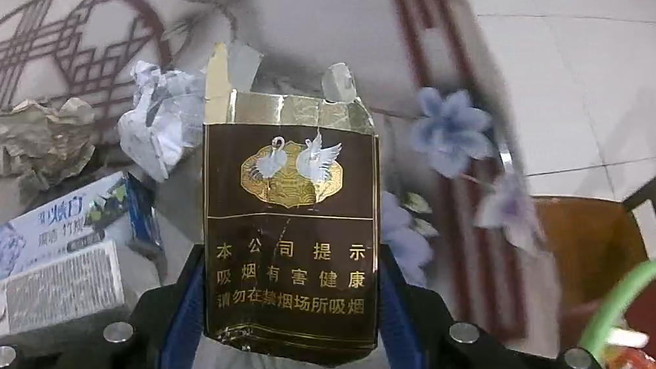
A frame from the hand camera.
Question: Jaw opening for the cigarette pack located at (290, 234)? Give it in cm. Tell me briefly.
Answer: Somewhere near 4.8 cm.

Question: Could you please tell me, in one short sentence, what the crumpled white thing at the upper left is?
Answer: It looks like a crumpled piece of paper or tissue.

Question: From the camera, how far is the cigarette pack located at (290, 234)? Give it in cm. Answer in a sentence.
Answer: It's about 10.5 cm away.

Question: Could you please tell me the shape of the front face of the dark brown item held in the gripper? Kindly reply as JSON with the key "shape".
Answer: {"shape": "rectangular"}

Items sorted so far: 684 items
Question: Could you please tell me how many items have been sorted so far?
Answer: 684 items

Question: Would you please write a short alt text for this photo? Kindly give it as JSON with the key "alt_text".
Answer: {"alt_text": "A gripper holds a torn-open dark pack with two white swans and gold Chinese text above a flower-patterned surface with crumpled paper and a box nearby."}

